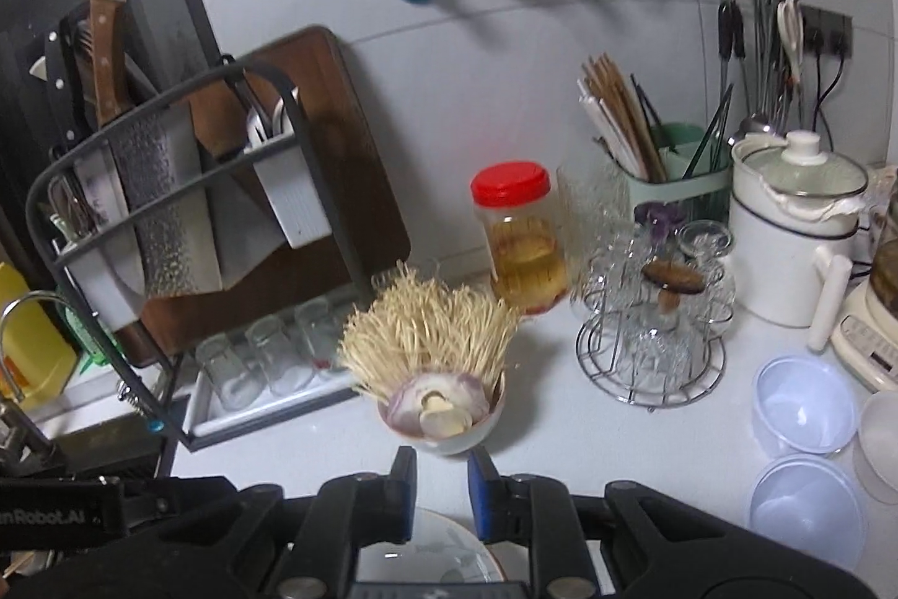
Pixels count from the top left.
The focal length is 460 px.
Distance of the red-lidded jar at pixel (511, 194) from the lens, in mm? roughly 471 millimetres
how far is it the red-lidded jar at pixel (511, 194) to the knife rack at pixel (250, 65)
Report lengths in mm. roughly 299 millimetres
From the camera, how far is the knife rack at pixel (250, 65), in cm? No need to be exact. roughly 32 centimetres
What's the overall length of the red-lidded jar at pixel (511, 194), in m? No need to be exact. roughly 0.19 metres
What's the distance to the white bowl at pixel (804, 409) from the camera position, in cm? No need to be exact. roughly 35 centimetres
